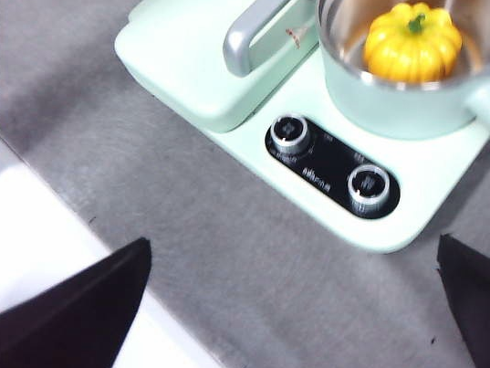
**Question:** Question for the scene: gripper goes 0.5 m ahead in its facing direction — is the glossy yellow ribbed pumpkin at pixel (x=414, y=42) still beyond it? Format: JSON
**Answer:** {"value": false}

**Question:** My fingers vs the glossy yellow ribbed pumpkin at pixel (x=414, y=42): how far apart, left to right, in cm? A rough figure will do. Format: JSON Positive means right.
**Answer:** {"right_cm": 10}

